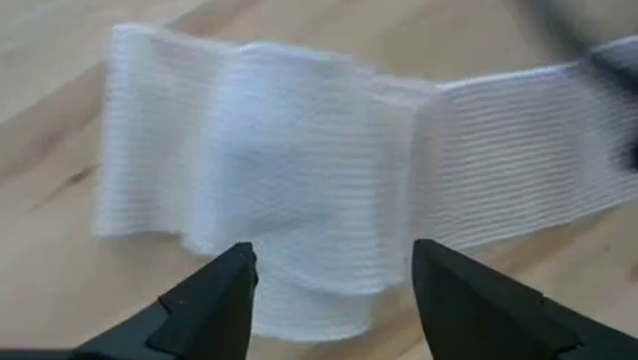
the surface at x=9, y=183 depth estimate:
16 centimeters.
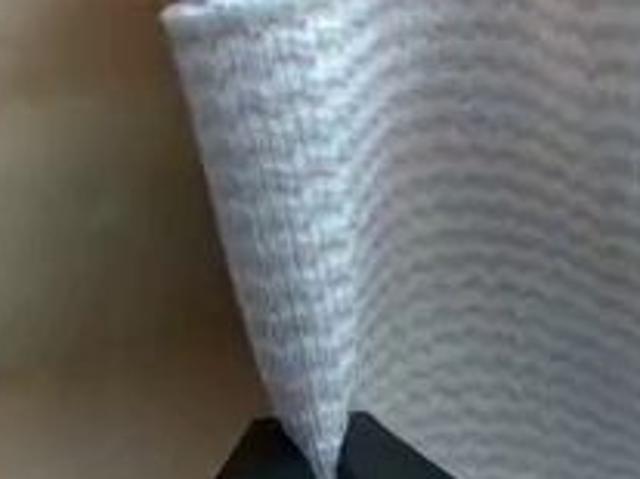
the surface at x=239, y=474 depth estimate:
9 centimeters.
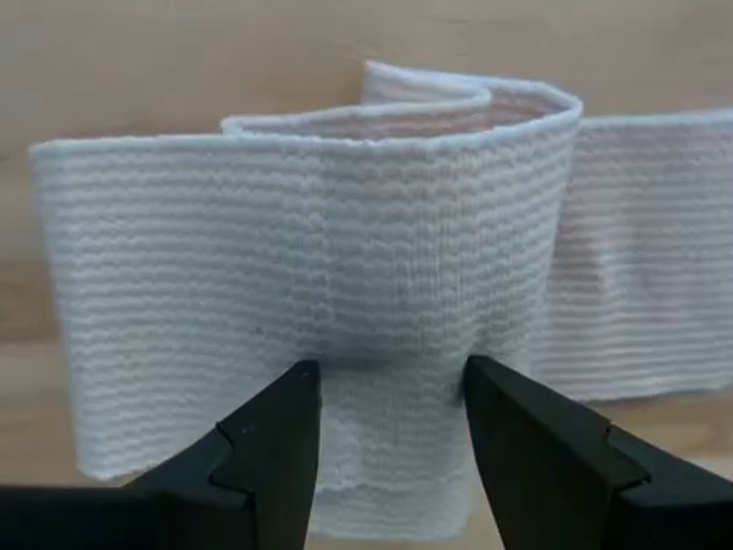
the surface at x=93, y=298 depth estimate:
11 centimeters.
